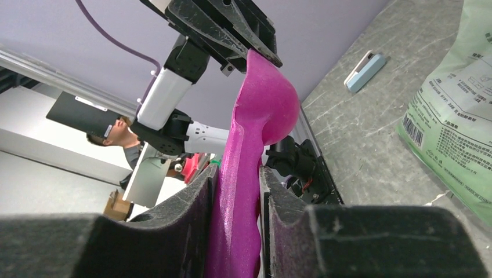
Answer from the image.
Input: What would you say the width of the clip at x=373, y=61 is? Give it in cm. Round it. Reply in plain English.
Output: Looks like 5 cm.
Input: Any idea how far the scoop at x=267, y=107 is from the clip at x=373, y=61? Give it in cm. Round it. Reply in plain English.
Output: About 53 cm, straight-line.
